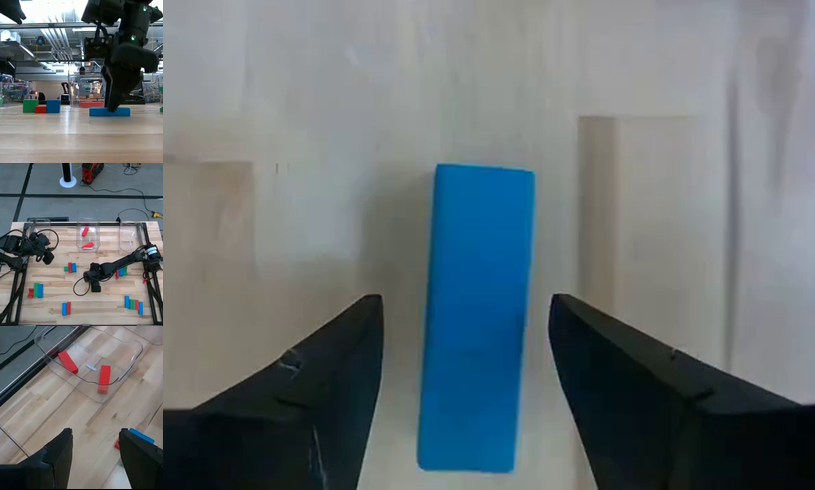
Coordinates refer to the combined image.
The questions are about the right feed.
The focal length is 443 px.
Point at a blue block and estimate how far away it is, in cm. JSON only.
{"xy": [477, 316], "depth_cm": 10.3}
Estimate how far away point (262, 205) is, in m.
0.113
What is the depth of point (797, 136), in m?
0.121
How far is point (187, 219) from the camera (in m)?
0.112
